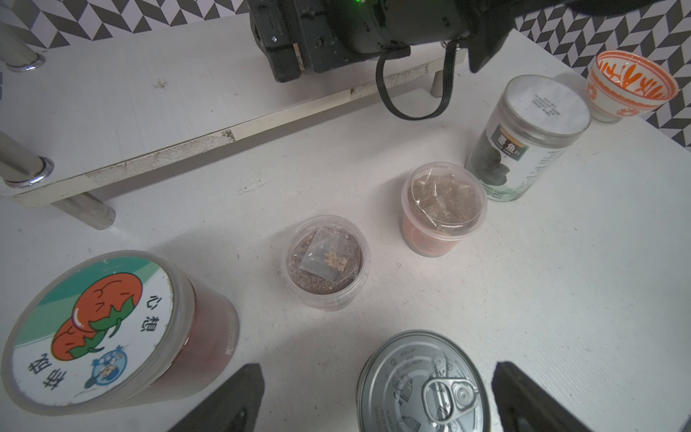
sideways offset of the white-lidded jar located at column 531, row 135 from fingertips: right: 15.5 cm
sideways offset of the teal-orange-lidded jar located at column 93, row 332 from fingertips: left: 15.2 cm
sideways offset of the silver can from fingertips: right: 3.1 cm
sideways offset of the brown-filled tub located at column 325, row 262 from fingertips: left: 3.2 cm
sideways offset of the orange-based tub located at column 443, row 210 from fingertips: right: 6.9 cm
Tool tip up/down in camera frame to the silver can: down
